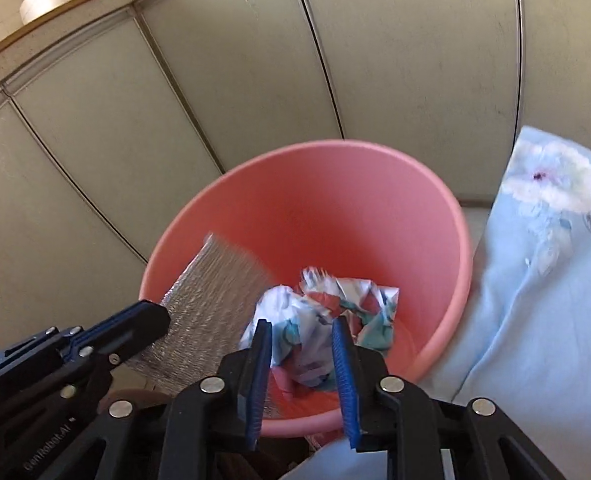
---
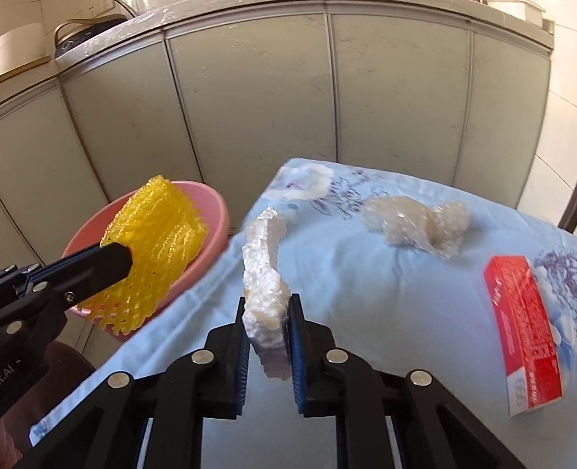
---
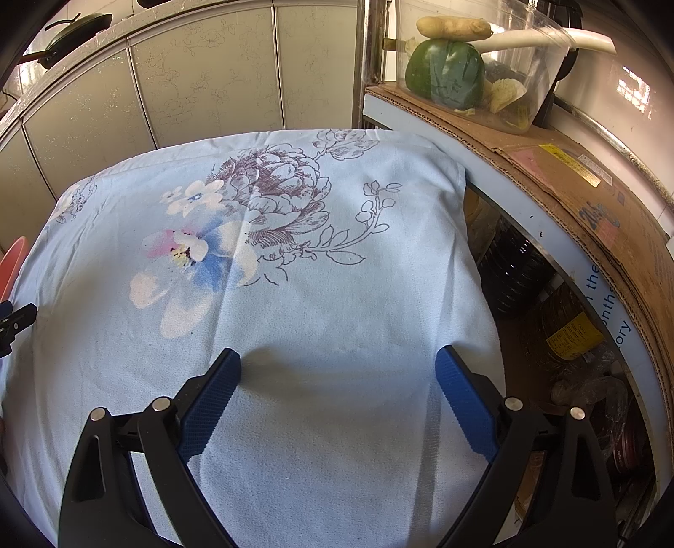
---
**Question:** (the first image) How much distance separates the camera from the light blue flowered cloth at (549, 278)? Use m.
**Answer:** 0.125 metres

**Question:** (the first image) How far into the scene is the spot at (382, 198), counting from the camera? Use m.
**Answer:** 0.240 metres

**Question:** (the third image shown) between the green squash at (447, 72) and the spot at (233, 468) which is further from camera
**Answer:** The green squash at (447, 72)

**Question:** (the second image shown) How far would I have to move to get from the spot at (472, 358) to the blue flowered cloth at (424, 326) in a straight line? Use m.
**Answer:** 0.049 metres

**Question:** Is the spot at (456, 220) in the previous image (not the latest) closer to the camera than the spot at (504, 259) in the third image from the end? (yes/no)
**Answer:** No

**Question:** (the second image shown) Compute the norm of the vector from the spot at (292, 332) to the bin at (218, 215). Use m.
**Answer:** 0.219 metres

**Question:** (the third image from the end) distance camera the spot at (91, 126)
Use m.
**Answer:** 0.476 metres

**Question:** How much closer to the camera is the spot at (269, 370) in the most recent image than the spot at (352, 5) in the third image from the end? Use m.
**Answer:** 0.311 metres

